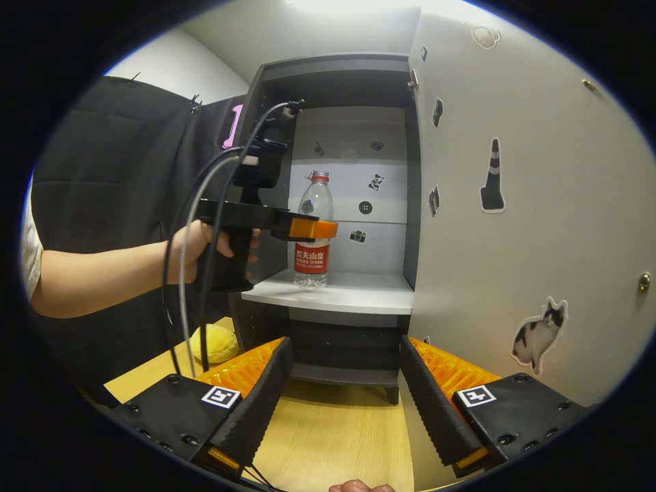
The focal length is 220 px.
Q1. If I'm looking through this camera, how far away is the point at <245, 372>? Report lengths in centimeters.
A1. Looks like 9.2 centimeters.

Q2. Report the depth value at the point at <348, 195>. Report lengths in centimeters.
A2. It's roughly 54.7 centimeters from the lens.

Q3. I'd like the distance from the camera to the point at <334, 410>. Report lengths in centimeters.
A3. That's 37.4 centimeters.

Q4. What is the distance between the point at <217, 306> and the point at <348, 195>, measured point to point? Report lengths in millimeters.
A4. Somewhere around 619 millimeters.

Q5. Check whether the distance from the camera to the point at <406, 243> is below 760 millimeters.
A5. yep

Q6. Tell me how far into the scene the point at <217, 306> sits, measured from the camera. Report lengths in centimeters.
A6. Roughly 69.3 centimeters from the viewpoint.

